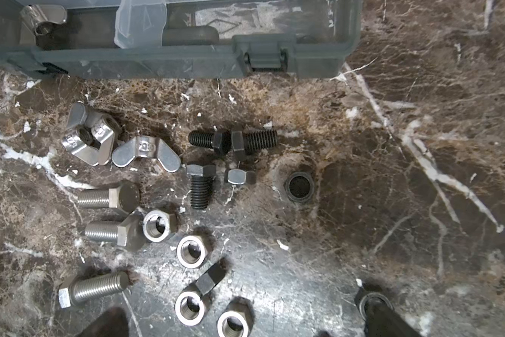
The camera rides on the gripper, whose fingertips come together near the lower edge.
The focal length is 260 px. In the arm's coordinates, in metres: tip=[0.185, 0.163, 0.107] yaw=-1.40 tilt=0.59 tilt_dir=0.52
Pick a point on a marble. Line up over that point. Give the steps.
Marble: pixel (453, 145)
Spot straight below the gripper: (277, 258)
Gap right in the picture ≈ 0.120 m
Gap up in the picture ≈ 0.076 m
Picture right, in the arm's axes = (cos(yaw), sin(yaw)) = (cos(-1.40), sin(-1.40)) = (0.170, -0.985)
Picture up, in the arm's axes = (-sin(yaw), cos(yaw)) = (0.985, 0.170)
Move = gap right × picture right + gap up × picture up = 0.120 × (0.170, -0.985) + 0.076 × (0.985, 0.170) = (0.095, -0.105) m
Goal = tip + move = (0.185, 0.163) + (0.095, -0.105) = (0.280, 0.058) m
Distance to move = √(0.095² + (-0.105)²) = 0.142 m
Lined up already (within 0.02 m)? 0.142 ≥ 0.02, so no
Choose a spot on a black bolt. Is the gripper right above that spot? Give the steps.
Black bolt: pixel (216, 140)
Spot straight below the gripper: (277, 258)
Gap right in the picture ≈ -0.042 m
Gap up in the picture ≈ 0.080 m
Picture right, in the arm's axes = (cos(yaw), sin(yaw)) = (cos(-1.40), sin(-1.40)) = (0.170, -0.985)
Picture up, in the arm's axes = (-sin(yaw), cos(yaw)) = (0.985, 0.170)
Move = gap right × picture right + gap up × picture up = -0.042 × (0.170, -0.985) + 0.080 × (0.985, 0.170) = (0.072, 0.055) m
Goal = tip + move = (0.185, 0.163) + (0.072, 0.055) = (0.257, 0.218) m
Distance to move = √(0.072² + 0.055²) = 0.091 m
Lined up (within 0.02 m)? 0.091 ≥ 0.02, so no
